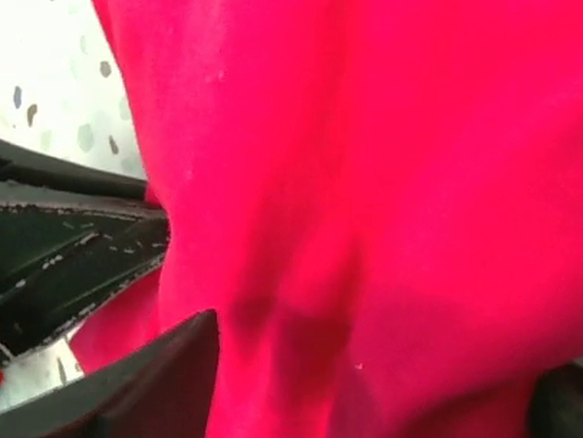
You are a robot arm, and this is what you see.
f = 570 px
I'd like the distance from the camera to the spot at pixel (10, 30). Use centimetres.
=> 35.5 centimetres
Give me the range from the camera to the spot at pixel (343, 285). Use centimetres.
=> 13.5 centimetres
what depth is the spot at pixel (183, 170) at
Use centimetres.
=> 15.3 centimetres
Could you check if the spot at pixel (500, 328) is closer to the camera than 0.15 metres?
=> yes
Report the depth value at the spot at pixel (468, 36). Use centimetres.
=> 9.8 centimetres
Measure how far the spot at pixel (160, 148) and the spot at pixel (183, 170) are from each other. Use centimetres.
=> 1.5 centimetres
